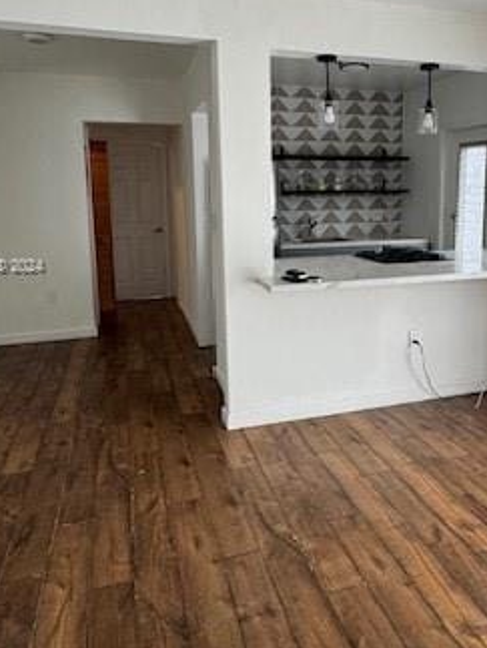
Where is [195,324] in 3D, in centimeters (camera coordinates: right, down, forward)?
(-42, -3, 504)

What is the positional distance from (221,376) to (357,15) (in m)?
2.34

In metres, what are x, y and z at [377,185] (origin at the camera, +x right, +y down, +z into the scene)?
(1.58, -1.64, 6.00)

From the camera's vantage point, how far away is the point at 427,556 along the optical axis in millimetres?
2115

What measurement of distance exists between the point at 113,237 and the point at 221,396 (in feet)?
12.4

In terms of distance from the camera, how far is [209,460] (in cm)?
295

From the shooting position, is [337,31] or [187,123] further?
[187,123]

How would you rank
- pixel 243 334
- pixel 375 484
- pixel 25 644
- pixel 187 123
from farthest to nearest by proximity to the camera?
1. pixel 187 123
2. pixel 243 334
3. pixel 375 484
4. pixel 25 644

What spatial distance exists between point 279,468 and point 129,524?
777mm

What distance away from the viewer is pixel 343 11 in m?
2.86

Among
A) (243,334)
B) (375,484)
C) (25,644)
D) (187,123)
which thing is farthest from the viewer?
(187,123)

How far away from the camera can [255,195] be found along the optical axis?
9.78 ft

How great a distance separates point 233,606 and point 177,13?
2.68 metres

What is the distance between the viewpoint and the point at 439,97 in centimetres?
525

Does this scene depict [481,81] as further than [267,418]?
Yes

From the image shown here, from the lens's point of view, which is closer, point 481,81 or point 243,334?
point 243,334

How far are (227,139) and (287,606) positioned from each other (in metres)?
2.20

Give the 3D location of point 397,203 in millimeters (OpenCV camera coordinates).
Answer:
(1855, -1454, 6117)

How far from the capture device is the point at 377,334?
11.2 feet

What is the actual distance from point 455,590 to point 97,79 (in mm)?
4802

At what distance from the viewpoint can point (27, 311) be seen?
529 cm

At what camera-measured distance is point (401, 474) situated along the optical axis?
271cm

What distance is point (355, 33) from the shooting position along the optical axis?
290 centimetres
